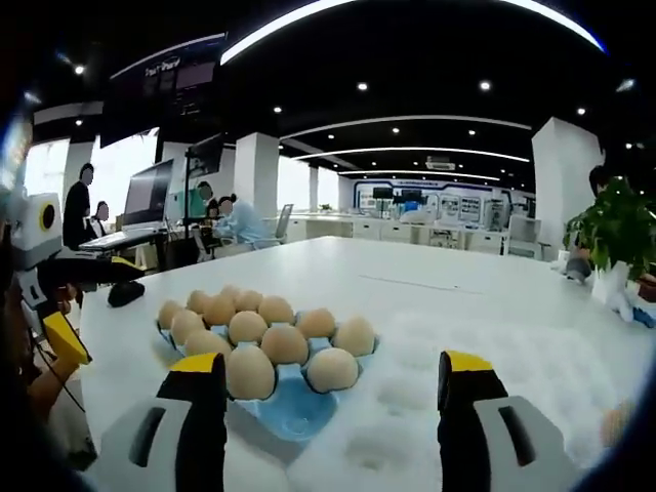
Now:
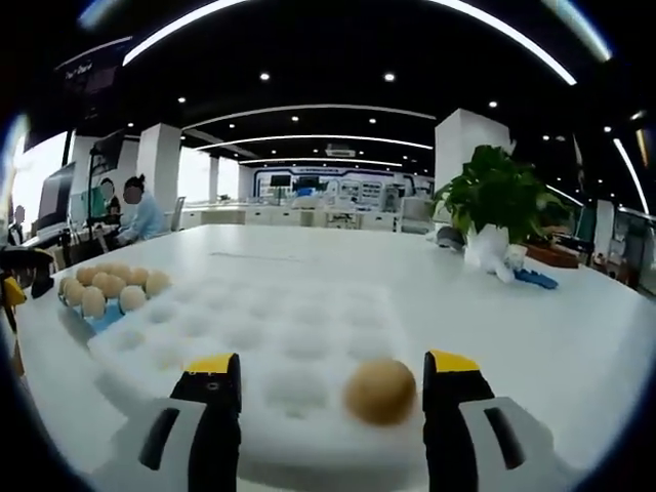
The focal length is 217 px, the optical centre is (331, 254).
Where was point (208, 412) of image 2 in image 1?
on the gripper
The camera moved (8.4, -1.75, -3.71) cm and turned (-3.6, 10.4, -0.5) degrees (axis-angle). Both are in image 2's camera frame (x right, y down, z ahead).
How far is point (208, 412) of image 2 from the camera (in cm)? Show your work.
Match in image 1: it moves with the camera, so can't triangulate
Estimated depth ≈ 5.5 cm
